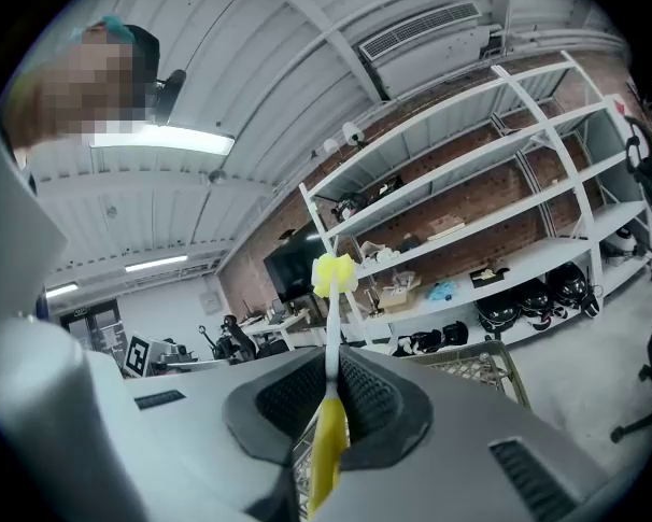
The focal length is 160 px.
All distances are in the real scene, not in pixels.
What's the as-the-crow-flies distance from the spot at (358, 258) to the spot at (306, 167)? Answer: Approximately 1.34 m.
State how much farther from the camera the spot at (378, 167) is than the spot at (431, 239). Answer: Something like 0.35 m.
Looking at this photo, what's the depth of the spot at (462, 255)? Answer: The spot at (462, 255) sits about 1.27 m away.
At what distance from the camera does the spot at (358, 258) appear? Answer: It's about 1.87 m away.
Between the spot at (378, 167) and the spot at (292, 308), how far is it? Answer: I'd say 2.27 m.
